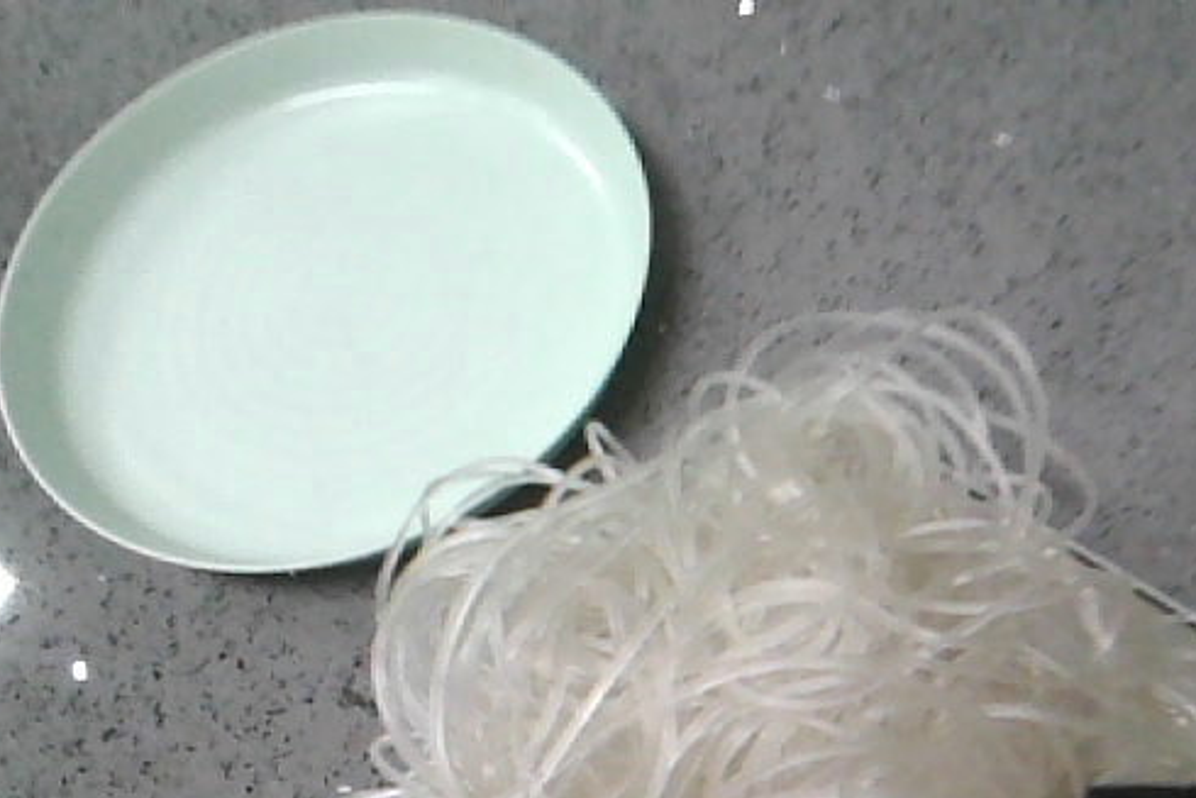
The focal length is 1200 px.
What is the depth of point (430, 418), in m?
0.327
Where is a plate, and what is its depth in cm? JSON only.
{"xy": [338, 269], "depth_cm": 35.1}
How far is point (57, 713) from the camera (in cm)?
30.9
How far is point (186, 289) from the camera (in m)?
0.355
